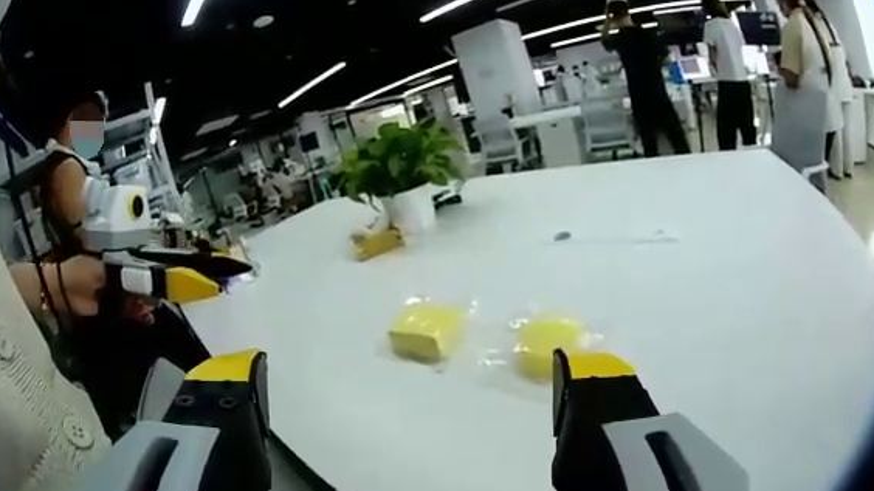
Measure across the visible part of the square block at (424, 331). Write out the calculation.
True size ≈ 9.4 cm
Edges: (393, 326), (459, 337)
Size in the image = √((459 − 393)² + (337 − 326)²) = 67 px
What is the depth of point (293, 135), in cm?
569.1
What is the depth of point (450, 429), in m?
0.29
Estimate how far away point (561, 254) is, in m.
0.57
